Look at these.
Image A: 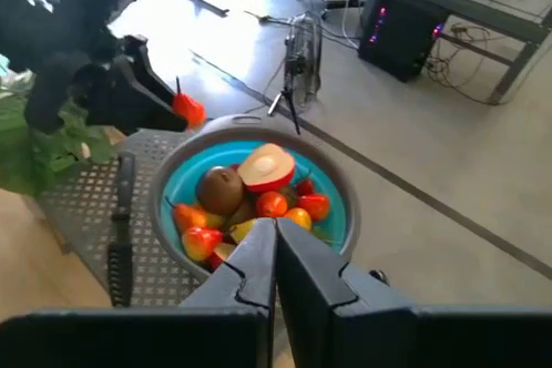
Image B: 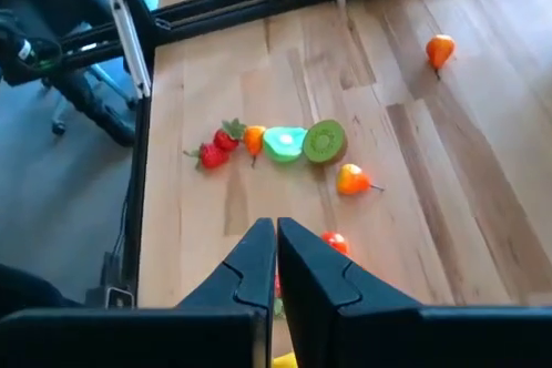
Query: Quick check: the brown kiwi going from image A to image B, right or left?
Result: right
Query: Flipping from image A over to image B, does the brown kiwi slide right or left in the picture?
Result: right
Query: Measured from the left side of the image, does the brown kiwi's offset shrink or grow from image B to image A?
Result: shrink
